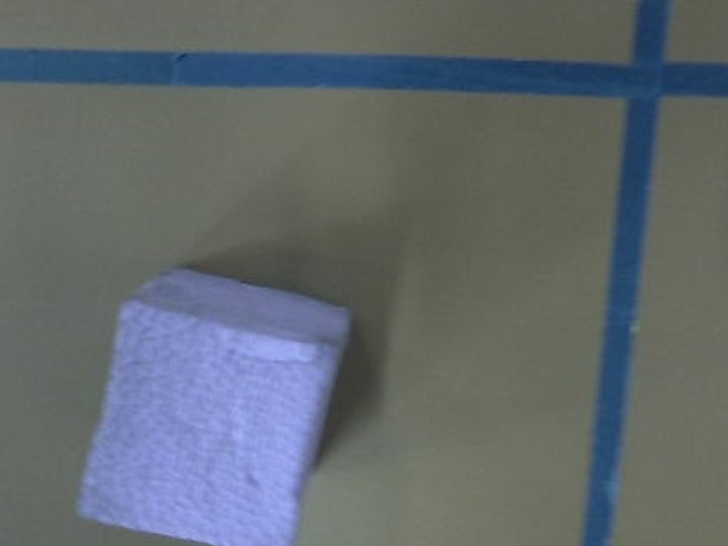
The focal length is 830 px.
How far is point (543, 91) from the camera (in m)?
0.251
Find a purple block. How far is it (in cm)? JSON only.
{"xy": [223, 366], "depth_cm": 21.0}
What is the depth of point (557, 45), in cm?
24.9
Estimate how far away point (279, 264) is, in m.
0.261
